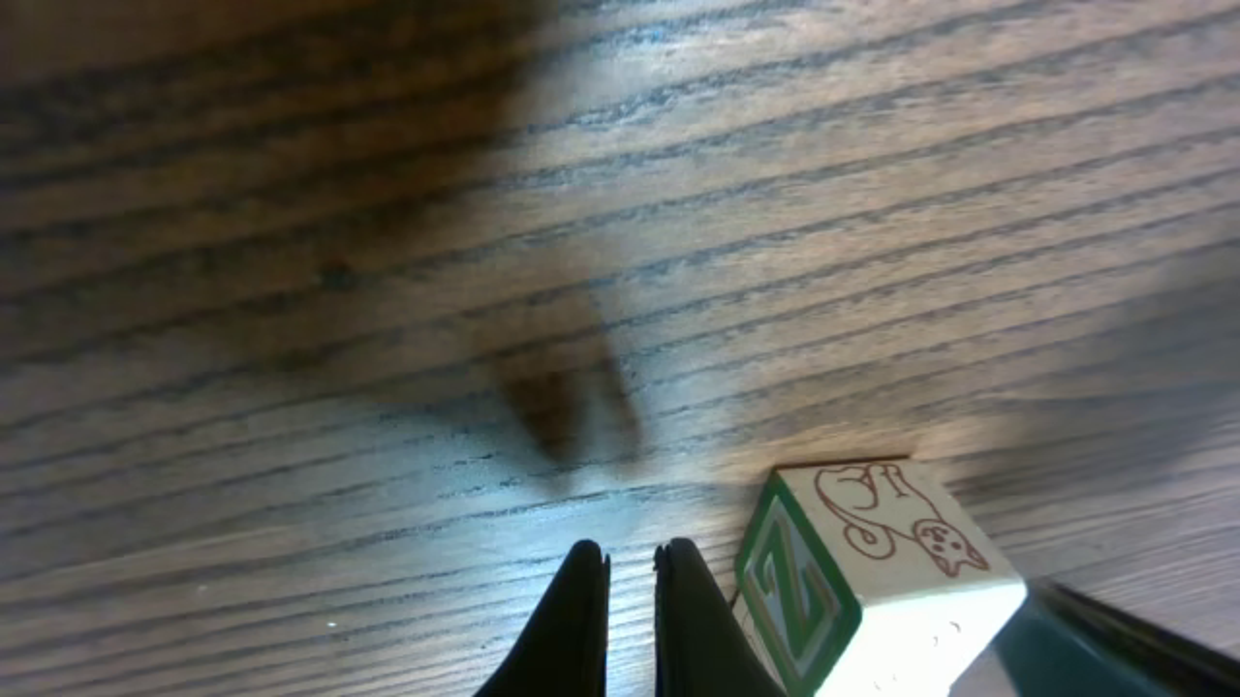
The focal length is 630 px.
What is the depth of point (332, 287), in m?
0.072
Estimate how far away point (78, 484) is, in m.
0.079
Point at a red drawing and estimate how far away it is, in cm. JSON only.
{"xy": [876, 502], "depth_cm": 10.7}
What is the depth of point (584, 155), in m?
0.071
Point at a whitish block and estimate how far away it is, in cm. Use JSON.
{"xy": [880, 587], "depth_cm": 9.1}
